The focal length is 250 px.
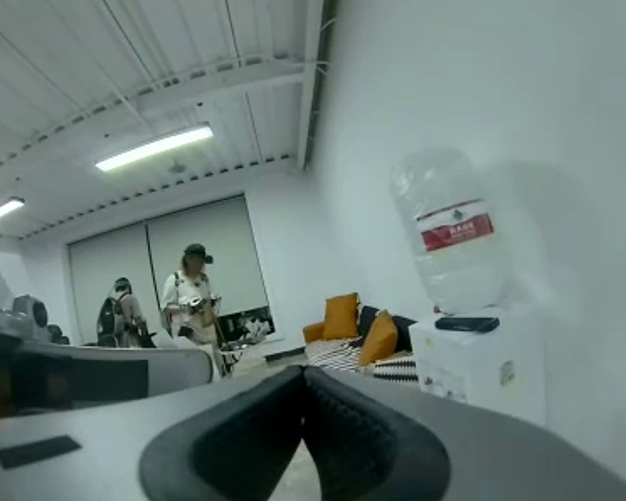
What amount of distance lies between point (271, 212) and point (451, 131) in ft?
9.62

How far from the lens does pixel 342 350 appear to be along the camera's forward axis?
2031 mm

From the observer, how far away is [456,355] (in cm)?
55.6

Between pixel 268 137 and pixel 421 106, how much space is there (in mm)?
2428

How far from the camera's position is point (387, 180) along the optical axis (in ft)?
4.65

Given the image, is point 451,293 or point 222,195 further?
point 222,195

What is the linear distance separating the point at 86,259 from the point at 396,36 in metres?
4.92

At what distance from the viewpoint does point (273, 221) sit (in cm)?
350.6

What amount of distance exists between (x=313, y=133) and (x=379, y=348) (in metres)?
2.55

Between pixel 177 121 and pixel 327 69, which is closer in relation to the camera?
pixel 327 69

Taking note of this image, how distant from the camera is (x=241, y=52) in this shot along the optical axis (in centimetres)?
163.9

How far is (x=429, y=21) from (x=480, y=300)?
96.8cm

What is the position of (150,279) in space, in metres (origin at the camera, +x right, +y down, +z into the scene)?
(-2.434, 0.455, 3.449)

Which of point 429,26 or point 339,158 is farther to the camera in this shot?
point 339,158

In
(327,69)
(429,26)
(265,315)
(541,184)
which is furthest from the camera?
(265,315)

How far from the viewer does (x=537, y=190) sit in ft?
1.73

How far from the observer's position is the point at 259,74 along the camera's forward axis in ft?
5.93

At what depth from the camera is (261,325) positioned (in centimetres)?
342.7

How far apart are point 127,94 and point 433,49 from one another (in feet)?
7.43

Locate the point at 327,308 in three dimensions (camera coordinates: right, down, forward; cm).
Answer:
(15.3, 62.2, 269.1)

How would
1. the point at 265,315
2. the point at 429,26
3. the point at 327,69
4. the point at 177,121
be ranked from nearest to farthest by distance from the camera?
the point at 429,26, the point at 327,69, the point at 177,121, the point at 265,315

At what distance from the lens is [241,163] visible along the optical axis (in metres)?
3.47

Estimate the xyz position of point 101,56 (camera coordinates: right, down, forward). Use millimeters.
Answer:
(-1479, -1346, 1193)
